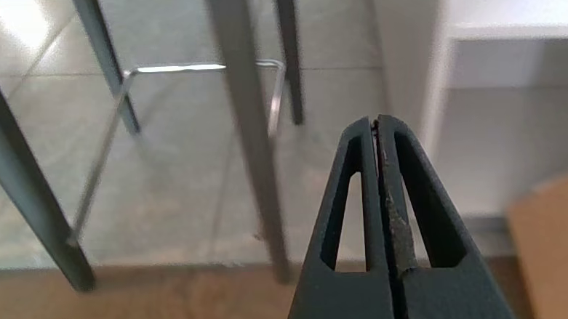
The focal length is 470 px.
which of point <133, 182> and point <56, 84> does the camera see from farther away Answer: Depth comparison of point <133, 182> and point <56, 84>: the farther is point <56, 84>.
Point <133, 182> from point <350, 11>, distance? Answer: A straight line from point <133, 182> to point <350, 11> would be 34.5 inches long.
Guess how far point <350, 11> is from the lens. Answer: The camera sees point <350, 11> at a depth of 59.3 inches.
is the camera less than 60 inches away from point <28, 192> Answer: yes
